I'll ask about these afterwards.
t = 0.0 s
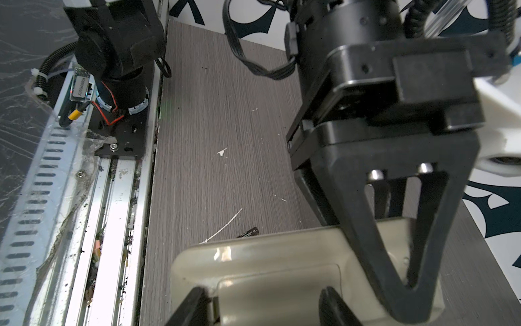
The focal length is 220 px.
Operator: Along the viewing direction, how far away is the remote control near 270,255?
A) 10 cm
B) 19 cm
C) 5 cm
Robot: A)
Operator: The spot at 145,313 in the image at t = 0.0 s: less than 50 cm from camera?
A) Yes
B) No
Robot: A)
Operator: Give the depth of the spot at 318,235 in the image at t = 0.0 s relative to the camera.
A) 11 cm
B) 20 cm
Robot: A)
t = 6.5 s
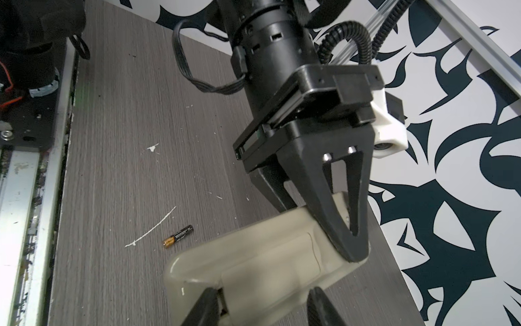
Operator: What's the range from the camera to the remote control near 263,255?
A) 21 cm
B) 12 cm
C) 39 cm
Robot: B)
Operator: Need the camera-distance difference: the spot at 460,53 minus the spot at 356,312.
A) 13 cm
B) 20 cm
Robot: A)
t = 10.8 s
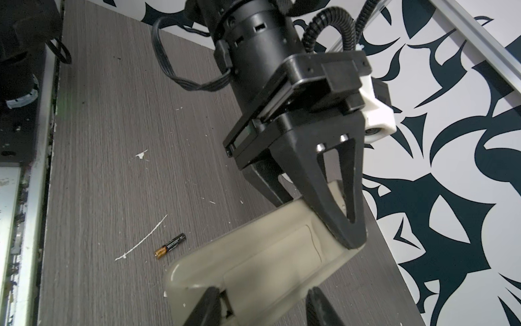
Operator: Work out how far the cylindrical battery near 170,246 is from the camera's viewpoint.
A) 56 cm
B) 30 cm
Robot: B)
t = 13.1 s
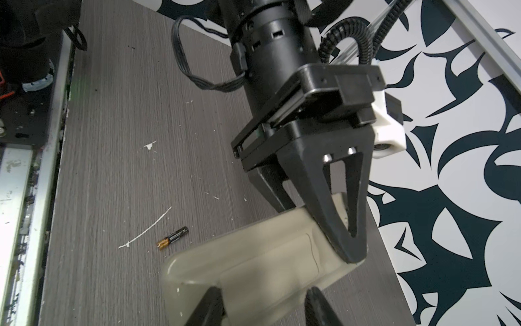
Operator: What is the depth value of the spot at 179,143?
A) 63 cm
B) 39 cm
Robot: B)
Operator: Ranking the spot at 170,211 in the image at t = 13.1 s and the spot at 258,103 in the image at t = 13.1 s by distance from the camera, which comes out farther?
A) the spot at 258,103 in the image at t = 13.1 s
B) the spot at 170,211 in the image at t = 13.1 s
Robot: B)
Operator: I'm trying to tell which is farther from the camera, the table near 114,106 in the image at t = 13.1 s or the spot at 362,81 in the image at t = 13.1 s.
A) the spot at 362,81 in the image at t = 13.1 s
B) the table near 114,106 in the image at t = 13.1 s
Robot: B)
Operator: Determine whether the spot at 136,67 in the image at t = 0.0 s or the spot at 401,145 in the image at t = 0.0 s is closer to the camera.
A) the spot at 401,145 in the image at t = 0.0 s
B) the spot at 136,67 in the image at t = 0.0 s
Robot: A)
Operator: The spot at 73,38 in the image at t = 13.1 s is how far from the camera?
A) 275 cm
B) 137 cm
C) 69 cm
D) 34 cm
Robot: D)
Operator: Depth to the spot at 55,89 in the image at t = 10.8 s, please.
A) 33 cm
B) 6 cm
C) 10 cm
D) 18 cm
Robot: A)
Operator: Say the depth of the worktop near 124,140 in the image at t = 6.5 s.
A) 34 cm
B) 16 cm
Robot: A)
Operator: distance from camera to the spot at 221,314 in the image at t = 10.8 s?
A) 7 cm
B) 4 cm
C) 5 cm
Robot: A)
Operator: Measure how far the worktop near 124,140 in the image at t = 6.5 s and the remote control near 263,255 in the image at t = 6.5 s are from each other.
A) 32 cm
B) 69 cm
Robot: A)
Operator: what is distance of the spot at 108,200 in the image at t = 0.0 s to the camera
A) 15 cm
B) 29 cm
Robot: B)
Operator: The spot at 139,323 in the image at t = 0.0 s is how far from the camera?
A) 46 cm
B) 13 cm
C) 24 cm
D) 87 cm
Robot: C)
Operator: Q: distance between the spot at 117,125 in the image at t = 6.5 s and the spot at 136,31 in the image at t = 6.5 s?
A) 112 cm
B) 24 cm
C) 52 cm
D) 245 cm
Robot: B)
